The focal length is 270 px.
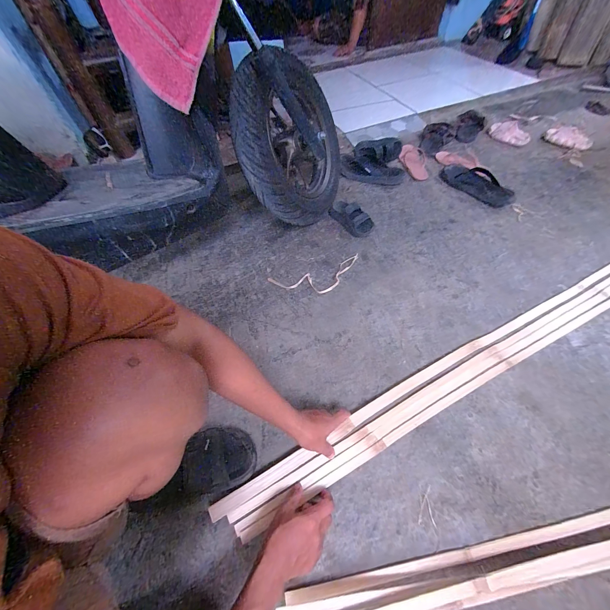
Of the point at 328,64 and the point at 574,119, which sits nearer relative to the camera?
the point at 574,119

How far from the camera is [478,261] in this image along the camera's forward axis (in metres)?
0.855

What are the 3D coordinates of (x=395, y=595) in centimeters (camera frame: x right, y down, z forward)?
(13.9, 45.1, 41.5)

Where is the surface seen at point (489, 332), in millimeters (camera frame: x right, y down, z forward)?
(485, 72, 703)

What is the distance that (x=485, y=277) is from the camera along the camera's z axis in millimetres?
823

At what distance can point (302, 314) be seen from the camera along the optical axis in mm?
765

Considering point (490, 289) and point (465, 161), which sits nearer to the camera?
point (490, 289)

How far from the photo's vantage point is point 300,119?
2.919 feet

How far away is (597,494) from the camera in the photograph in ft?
1.662

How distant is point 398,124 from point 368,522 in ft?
4.912

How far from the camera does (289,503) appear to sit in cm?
47.9

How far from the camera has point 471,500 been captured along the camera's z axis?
1.668ft

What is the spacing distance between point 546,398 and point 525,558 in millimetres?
323

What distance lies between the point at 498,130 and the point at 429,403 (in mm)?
1361

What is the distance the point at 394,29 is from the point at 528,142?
149.8 centimetres

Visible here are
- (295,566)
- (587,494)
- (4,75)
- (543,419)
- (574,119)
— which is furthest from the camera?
(574,119)

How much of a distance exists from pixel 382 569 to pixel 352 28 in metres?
2.894

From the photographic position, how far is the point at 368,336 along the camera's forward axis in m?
0.718

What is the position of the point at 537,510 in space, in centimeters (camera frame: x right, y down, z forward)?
(43.1, 38.1, 49.6)

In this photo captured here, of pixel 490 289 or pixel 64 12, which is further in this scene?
pixel 64 12

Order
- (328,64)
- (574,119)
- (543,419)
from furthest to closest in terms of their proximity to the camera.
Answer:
(328,64) → (574,119) → (543,419)

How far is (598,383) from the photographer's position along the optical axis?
0.627 meters

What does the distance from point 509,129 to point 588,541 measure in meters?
1.523
